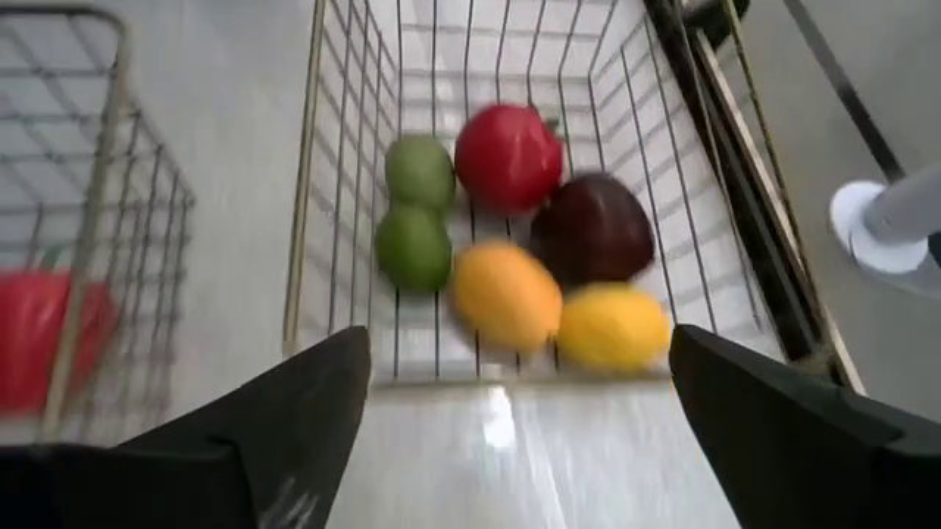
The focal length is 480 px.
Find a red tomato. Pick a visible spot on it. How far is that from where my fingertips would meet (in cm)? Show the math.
Where the fingertips would meet: pixel (517, 347), depth ≈ 10.9 cm
Red tomato: pixel (509, 155), depth ≈ 28.1 cm
Ahead = object depth - fingertip depth = 28.1 - 10.9 = 17.2 cm
Right of the fingertips ≈ 1.2 cm
Down from the fingertips ≈ -8.4 cm
Total distance = √(ahead² + right² + down²) = √(17.2² + 1.2² + (-8.4)²) = 19.2 cm
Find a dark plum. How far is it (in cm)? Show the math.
Location: (594, 228)
Edges: (554, 193), (631, 278)
Size in the image = √((631 - 554)² + (278 - 193)²) = 115 px
Actual size ≈ 6.9 cm
Depth = focal length × actual size / size in the image = 480 × 6.9 / 115 = 28.8 cm
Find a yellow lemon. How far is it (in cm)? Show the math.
Location: (615, 326)
Edges: (613, 282), (613, 372)
Size in the image = 372 - 282 = 90 px
Actual size ≈ 5.2 cm
Depth = focal length × actual size / size in the image = 480 × 5.2 / 90 = 27.7 cm
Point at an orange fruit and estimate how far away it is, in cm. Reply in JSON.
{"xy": [505, 294], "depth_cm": 26.5}
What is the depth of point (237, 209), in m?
0.322
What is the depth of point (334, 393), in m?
0.086
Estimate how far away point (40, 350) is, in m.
0.227
